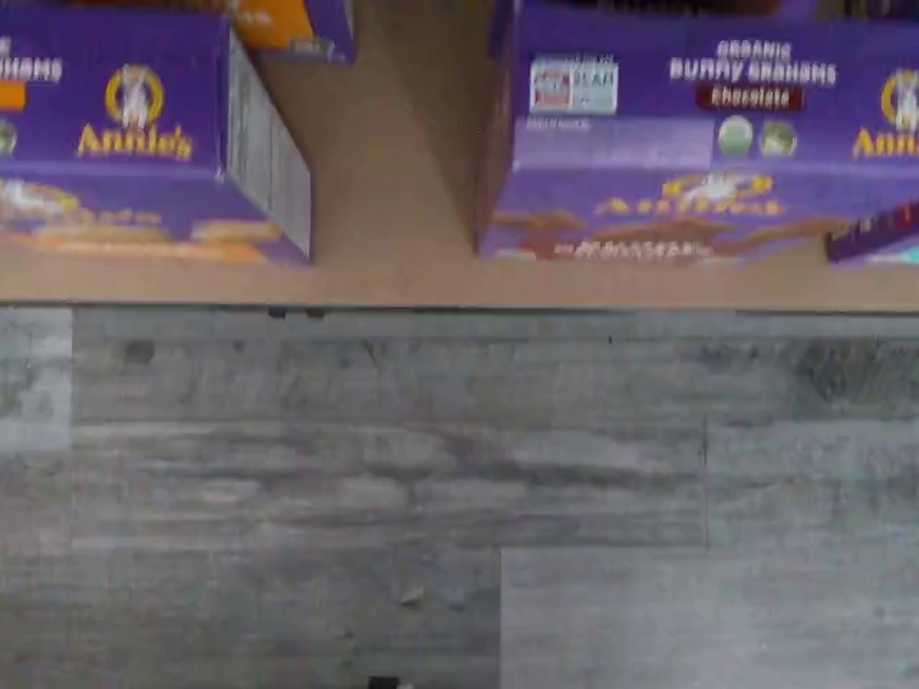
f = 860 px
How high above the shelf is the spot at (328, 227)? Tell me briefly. The spot at (328, 227) is 0 mm above the shelf.
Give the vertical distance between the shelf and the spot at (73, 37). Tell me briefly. Measured up from the shelf, the spot at (73, 37) is at 201 mm.
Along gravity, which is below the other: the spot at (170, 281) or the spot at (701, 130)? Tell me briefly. The one that's lower is the spot at (170, 281).
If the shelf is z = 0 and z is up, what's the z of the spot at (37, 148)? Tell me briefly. Measured up from the shelf, the spot at (37, 148) is at 201 mm.
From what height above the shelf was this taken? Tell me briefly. The lens's height over the shelf is 448 mm.
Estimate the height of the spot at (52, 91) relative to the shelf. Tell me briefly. Relative to the shelf, the height of the spot at (52, 91) is 201 mm.
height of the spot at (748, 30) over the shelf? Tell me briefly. Relative to the shelf, the height of the spot at (748, 30) is 206 mm.
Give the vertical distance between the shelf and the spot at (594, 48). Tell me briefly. The spot at (594, 48) is 203 mm above the shelf.
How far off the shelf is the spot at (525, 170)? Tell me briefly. Measured up from the shelf, the spot at (525, 170) is at 192 mm.
